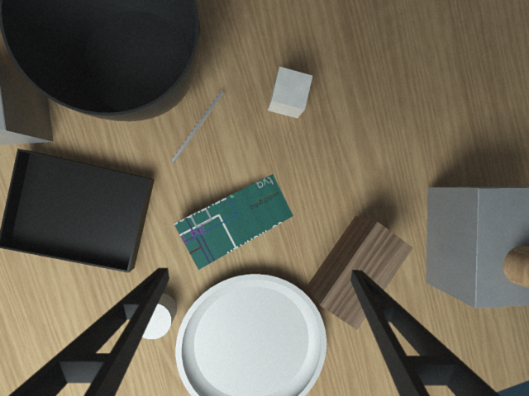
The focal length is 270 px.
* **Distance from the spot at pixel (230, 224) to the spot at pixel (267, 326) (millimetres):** 103
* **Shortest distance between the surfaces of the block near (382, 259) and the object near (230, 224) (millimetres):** 49
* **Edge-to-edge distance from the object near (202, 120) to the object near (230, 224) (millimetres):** 47
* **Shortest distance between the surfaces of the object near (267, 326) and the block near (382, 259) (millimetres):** 5
